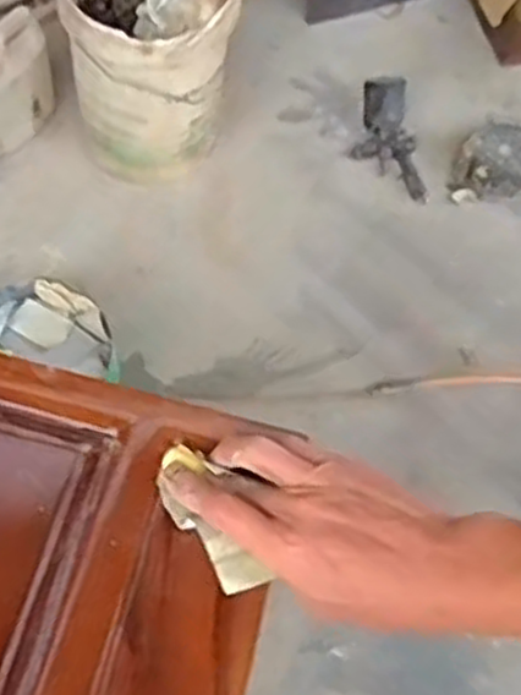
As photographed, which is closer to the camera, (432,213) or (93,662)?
(93,662)

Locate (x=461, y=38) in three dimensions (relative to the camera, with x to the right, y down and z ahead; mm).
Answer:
(379, -596, 1946)

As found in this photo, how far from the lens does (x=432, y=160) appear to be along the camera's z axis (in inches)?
70.89

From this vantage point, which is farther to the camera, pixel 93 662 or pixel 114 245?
pixel 114 245

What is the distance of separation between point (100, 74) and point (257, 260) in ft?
1.356

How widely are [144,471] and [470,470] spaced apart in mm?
1040

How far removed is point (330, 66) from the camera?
1945 mm

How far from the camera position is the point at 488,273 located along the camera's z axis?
1718 millimetres

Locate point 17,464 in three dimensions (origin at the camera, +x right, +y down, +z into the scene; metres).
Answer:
(-0.149, 0.072, 0.558)

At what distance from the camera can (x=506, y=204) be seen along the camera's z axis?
1764 millimetres

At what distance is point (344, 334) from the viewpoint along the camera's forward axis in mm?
1622

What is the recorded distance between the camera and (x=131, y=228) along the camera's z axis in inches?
66.39

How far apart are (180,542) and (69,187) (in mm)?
1323

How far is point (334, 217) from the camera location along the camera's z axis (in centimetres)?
173.7

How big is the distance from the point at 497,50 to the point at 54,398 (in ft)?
5.198

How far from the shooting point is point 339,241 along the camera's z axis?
1.714 m

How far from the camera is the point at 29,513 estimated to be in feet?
1.786

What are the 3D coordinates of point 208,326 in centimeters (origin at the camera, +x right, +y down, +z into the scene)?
(-9.4, -3.6, 164.3)

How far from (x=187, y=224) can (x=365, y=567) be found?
49.83 inches

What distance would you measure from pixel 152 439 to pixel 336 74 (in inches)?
59.39
